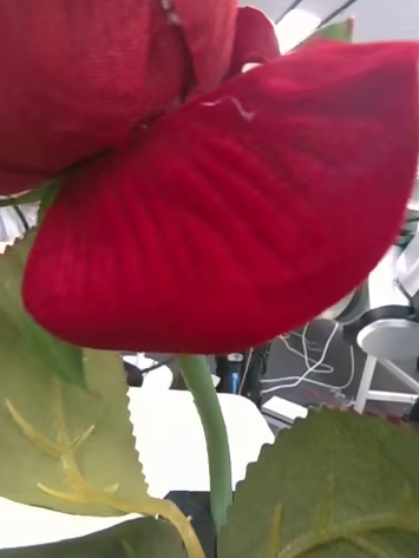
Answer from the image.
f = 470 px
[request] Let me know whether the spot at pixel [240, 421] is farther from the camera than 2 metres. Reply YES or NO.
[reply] NO
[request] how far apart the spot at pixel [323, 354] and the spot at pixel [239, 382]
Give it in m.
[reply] 2.60 metres
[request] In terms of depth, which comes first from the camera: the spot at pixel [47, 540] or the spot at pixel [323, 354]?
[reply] The spot at pixel [47, 540]
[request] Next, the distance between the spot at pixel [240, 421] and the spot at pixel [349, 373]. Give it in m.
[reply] 2.62 metres
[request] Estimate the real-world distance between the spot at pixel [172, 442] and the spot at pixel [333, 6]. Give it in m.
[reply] 3.89 metres
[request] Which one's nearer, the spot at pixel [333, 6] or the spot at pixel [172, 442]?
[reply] The spot at pixel [172, 442]
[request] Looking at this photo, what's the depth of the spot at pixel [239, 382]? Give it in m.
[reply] 1.21 metres
